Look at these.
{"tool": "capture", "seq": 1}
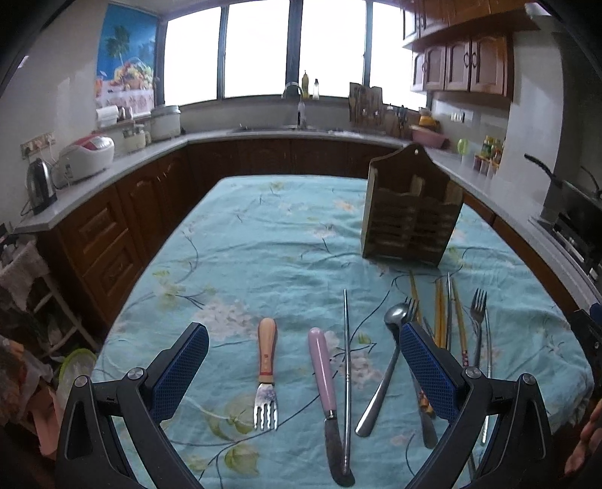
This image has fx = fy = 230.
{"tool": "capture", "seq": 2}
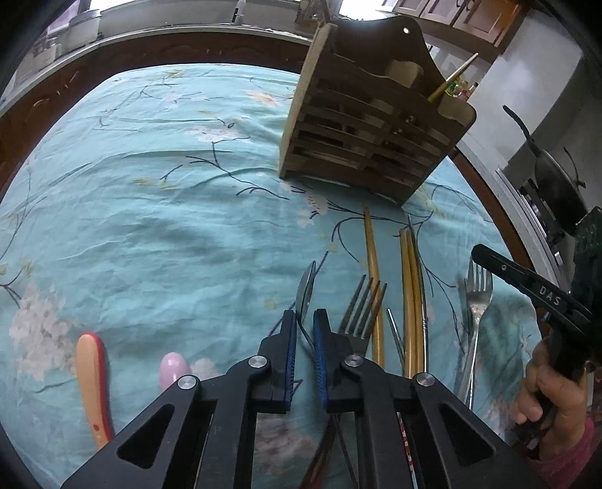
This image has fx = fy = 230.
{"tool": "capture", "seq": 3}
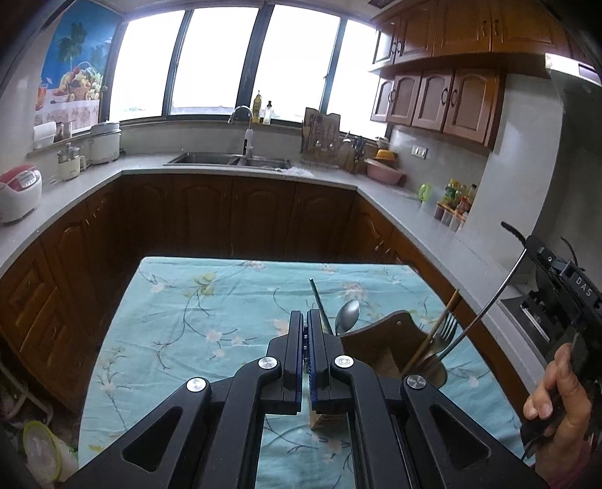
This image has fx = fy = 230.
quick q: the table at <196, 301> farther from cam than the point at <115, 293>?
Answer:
No.
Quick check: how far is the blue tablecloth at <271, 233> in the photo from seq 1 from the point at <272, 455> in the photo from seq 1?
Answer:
Somewhere around 11.4 inches.
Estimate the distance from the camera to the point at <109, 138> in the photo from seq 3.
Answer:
It's 40.5 inches away.
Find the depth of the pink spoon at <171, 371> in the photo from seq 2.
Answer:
4.2 inches from the camera.
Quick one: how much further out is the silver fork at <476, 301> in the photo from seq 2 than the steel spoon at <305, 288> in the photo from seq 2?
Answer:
My estimate is 1.4 inches.
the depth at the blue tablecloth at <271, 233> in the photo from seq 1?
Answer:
13.9 inches or so.
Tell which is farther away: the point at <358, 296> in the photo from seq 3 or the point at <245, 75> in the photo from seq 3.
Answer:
Probably the point at <245, 75> in the photo from seq 3.
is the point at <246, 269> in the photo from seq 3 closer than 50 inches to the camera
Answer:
Yes.
